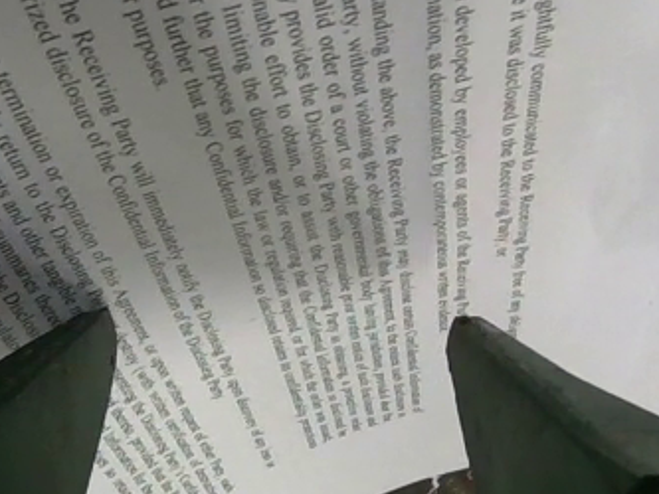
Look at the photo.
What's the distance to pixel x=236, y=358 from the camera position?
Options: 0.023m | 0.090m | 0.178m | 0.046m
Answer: 0.178m
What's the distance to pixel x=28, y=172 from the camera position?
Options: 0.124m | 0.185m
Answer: 0.124m
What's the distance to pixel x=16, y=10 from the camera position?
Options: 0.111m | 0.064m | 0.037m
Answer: 0.111m
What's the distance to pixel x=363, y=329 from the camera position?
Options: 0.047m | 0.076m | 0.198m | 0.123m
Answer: 0.198m
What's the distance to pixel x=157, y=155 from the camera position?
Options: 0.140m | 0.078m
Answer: 0.140m
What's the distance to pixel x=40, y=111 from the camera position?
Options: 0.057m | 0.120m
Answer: 0.120m
